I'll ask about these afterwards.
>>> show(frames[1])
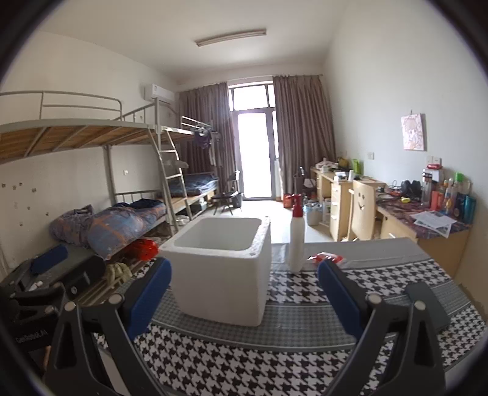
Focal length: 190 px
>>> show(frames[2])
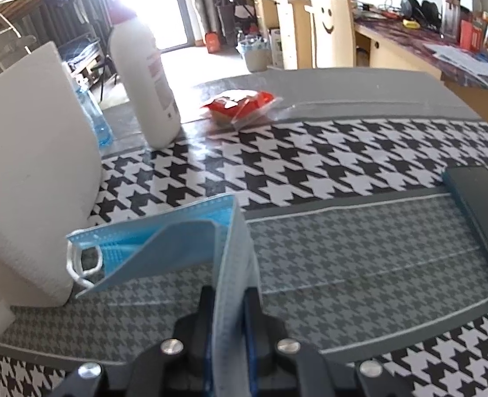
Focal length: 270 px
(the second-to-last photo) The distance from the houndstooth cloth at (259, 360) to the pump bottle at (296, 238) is 0.3 m.
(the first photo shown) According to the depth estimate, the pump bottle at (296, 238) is 0.4 m from the camera.
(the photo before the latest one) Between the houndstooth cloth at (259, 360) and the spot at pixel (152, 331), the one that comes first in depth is the houndstooth cloth at (259, 360).
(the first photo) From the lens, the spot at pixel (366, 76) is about 1.4 m away.
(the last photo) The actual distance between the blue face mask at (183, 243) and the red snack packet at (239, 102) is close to 0.2 m.
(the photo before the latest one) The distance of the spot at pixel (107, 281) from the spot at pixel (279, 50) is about 4.3 m.
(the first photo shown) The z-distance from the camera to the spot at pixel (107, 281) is 1.3 m.
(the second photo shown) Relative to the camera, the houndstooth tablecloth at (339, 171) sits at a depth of 0.2 m.
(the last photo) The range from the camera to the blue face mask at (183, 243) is 0.1 m.
